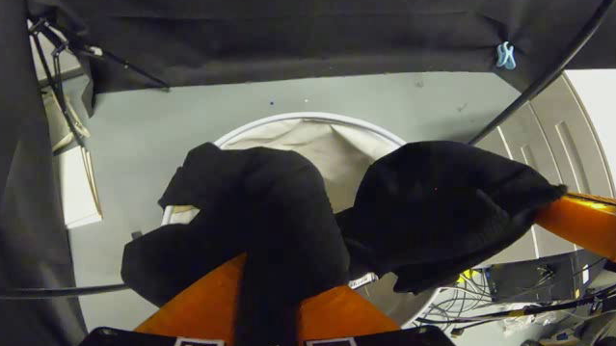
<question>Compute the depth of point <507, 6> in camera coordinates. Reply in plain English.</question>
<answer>Point <507, 6> appears at a camera distance of 76 centimeters.</answer>
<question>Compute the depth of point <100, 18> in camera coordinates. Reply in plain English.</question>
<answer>Point <100, 18> appears at a camera distance of 58 centimeters.</answer>
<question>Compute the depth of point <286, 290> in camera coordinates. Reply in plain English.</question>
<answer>Point <286, 290> appears at a camera distance of 13 centimeters.</answer>
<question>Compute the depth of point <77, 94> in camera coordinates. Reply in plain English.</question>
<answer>Point <77, 94> appears at a camera distance of 84 centimeters.</answer>
